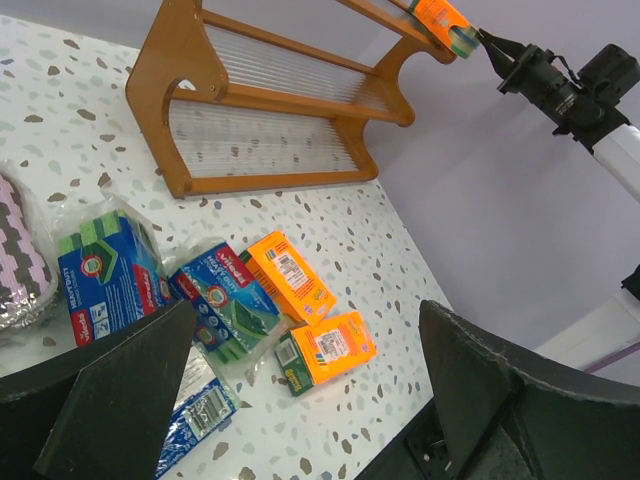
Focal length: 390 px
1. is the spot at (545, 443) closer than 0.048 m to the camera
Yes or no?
no
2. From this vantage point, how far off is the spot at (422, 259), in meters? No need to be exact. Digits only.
0.88
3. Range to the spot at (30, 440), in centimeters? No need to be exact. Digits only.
7
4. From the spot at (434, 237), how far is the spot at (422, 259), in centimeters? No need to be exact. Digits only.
6
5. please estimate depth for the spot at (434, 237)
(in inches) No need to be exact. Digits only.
35
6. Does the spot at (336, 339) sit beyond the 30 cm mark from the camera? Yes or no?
yes
